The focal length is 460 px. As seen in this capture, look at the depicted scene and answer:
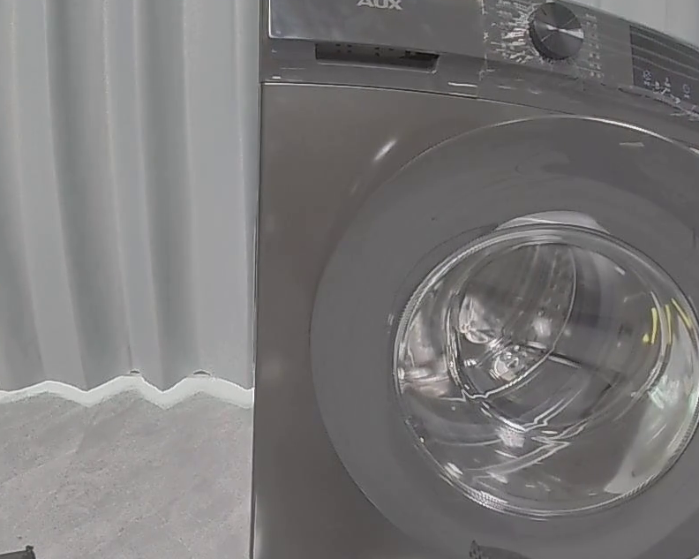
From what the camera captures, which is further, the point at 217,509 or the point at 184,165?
the point at 184,165

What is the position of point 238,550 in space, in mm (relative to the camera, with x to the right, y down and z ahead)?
(-176, 471, 698)

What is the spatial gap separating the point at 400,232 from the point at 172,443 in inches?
30.17

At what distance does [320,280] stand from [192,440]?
690mm

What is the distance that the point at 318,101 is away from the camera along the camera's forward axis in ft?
1.446

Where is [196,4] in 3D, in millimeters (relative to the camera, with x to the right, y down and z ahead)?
(-295, -589, 861)

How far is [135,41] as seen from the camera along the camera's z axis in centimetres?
83.6

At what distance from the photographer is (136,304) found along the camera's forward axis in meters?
1.034

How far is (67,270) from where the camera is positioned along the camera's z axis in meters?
0.945

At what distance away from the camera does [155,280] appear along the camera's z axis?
1014 millimetres

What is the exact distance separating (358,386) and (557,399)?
0.966ft

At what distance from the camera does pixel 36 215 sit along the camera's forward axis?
0.905 metres

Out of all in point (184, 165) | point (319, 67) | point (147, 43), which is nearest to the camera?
point (319, 67)

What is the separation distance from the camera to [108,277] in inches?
40.24

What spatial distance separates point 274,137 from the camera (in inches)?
17.50

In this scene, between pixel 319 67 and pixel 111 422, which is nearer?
pixel 319 67

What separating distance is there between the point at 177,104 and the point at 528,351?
2.744ft

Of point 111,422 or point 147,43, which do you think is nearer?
point 147,43

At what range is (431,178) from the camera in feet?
1.595

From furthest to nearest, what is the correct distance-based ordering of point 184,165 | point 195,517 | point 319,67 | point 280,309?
point 184,165 → point 195,517 → point 280,309 → point 319,67

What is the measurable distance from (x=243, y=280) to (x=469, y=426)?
2.089ft

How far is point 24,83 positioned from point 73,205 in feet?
0.990

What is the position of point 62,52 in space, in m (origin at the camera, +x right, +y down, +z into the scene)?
(-0.585, -0.508, 0.809)
